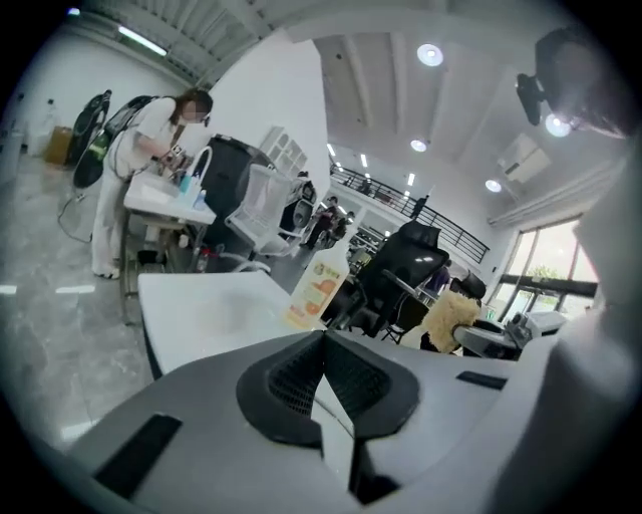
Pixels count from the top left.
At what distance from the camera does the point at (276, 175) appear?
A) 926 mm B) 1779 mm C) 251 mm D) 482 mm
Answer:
A
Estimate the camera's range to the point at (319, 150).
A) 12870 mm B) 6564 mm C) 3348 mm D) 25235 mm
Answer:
C
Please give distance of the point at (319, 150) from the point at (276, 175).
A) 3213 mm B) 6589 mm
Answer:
A
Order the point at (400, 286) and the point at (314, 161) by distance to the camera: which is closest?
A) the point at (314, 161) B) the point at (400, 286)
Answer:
B
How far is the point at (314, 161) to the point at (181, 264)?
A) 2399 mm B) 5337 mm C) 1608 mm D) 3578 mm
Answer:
D
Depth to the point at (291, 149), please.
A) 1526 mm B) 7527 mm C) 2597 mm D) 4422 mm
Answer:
C
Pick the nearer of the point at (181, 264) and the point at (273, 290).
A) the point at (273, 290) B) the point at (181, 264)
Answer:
A
